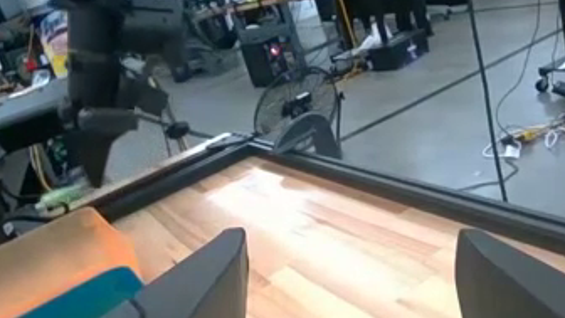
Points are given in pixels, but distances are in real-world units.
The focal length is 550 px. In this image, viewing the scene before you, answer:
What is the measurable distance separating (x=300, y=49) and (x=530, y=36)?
1.847 m

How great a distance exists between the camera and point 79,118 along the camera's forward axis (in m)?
0.571

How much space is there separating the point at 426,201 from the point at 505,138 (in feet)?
7.009

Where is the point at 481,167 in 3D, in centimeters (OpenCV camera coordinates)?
(87.3, 3.7, 234.4)

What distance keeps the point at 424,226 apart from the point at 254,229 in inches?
7.44

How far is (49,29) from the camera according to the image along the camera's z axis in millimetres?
1360

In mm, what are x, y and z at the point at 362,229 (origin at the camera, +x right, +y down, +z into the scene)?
(76, 67, 515)

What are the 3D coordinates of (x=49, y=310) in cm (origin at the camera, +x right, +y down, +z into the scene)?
(-17.5, 11.4, 41.4)

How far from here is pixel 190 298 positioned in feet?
0.244

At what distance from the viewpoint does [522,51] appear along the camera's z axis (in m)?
3.579

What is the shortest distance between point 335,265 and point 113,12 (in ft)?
1.199

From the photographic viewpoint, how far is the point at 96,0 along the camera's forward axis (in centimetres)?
59.0

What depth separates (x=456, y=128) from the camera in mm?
2842

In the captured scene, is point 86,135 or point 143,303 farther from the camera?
point 86,135

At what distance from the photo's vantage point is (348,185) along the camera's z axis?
0.619 meters

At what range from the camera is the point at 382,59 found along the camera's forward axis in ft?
14.865

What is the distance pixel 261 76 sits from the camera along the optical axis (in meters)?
4.805

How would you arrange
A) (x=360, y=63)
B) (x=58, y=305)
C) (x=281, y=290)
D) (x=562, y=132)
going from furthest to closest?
(x=360, y=63), (x=562, y=132), (x=281, y=290), (x=58, y=305)

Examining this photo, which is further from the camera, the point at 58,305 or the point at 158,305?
the point at 58,305

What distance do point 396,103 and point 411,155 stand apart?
35.52 inches

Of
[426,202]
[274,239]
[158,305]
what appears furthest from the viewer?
[274,239]

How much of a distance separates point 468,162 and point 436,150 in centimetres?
25.0

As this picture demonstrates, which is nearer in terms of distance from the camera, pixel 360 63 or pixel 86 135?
pixel 86 135
